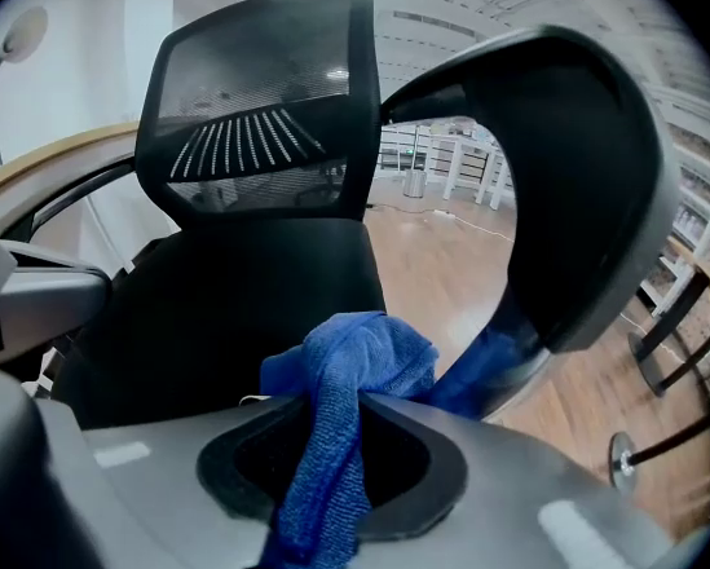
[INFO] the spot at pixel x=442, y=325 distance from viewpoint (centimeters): 79.6
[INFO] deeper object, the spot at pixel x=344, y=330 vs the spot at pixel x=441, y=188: spot at pixel x=441, y=188
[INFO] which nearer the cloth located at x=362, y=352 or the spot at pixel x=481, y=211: cloth located at x=362, y=352
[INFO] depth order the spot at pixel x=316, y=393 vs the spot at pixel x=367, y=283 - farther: spot at pixel x=367, y=283
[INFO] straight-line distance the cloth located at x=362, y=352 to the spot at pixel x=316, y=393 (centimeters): 3.4
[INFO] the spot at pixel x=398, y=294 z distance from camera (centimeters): 92.9
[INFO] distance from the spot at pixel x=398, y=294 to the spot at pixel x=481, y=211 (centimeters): 199.7
